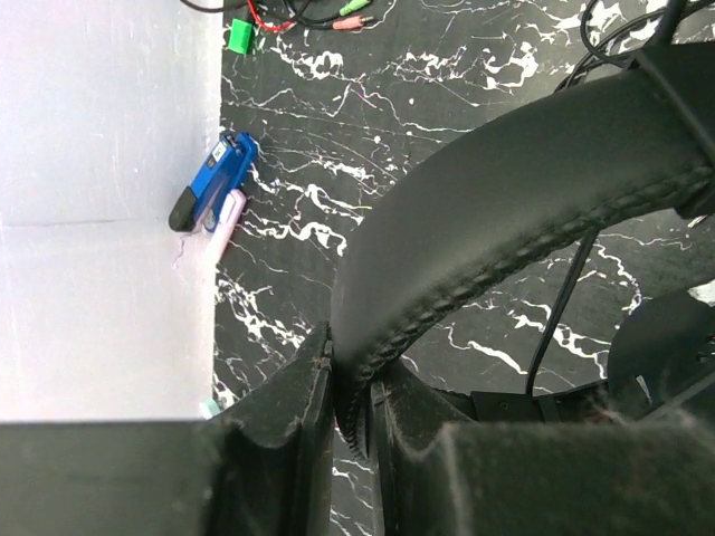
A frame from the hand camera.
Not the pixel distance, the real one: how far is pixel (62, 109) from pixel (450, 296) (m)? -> 0.560 m.
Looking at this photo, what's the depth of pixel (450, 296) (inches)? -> 3.2 in.
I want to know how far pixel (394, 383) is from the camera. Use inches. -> 3.6 in.
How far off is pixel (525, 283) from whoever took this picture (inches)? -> 14.8 in.
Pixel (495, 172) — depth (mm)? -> 81 mm.
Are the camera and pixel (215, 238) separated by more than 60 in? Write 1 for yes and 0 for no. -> 0
